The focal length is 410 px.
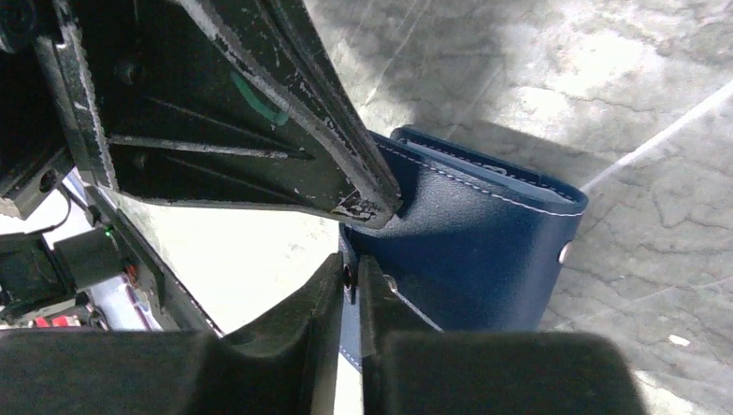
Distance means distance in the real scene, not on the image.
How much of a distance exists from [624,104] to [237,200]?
0.358ft

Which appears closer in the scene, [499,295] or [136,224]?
[499,295]

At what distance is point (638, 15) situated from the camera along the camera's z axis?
95 millimetres

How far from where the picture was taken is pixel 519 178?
11.9 centimetres

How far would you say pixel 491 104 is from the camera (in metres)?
0.127

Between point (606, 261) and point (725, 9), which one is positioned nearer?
point (725, 9)

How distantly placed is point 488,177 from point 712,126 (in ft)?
0.169

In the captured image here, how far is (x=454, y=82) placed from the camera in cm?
13.3

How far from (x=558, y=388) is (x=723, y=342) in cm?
11.1

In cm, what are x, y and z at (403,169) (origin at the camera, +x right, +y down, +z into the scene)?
(1.2, -1.2, 12.9)

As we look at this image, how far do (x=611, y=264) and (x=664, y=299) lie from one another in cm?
1.6

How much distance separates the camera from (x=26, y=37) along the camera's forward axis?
0.070m

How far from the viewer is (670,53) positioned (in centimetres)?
9.3

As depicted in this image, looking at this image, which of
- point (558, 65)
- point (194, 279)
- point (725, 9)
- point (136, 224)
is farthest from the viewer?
point (136, 224)

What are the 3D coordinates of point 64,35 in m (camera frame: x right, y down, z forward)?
(-0.057, -0.032, 0.076)

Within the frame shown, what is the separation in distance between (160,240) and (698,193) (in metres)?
0.429

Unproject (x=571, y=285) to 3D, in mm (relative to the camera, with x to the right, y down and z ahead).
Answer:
(65, 25, 128)

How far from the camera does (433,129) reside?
0.144 m

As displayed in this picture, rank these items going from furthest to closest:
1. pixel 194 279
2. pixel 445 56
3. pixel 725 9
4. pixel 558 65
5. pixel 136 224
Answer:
pixel 136 224 → pixel 194 279 → pixel 445 56 → pixel 558 65 → pixel 725 9

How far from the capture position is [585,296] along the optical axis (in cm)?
12.6

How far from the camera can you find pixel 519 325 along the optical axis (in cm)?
12.0

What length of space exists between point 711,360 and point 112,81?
165 mm

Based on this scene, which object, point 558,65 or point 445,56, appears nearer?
point 558,65
